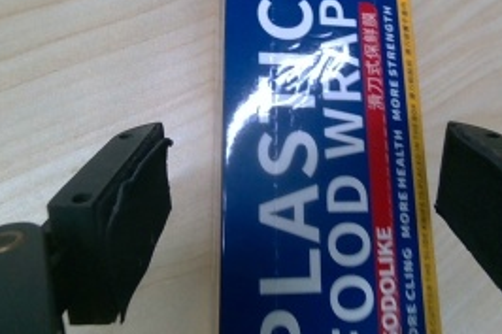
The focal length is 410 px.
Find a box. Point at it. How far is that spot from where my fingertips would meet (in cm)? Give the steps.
Where the fingertips would meet: at (299, 150), depth ≈ 11.4 cm
Box: at (329, 274), depth ≈ 11.6 cm
Ahead = object depth - fingertip depth = 11.6 - 11.4 = 0.2 cm
Right of the fingertips ≈ 0.9 cm
Down from the fingertips ≈ 3.6 cm
Total distance = √(ahead² + right² + down²) = √(0.2² + 0.9² + 3.6²) = 3.7 cm
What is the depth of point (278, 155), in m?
0.123
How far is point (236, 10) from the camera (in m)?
0.135
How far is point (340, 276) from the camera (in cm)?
11.6
